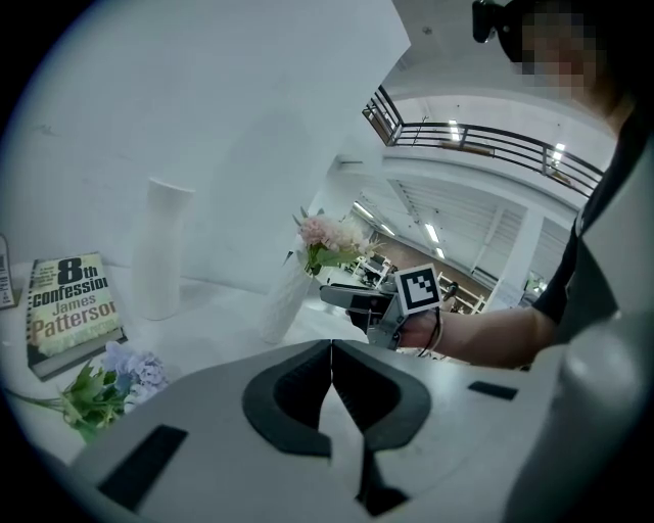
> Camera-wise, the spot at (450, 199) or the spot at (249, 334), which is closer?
the spot at (249, 334)
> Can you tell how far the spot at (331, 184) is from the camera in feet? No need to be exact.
11 ft
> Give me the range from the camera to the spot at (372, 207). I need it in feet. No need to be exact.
14 ft
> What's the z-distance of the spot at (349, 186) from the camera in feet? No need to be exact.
12 ft
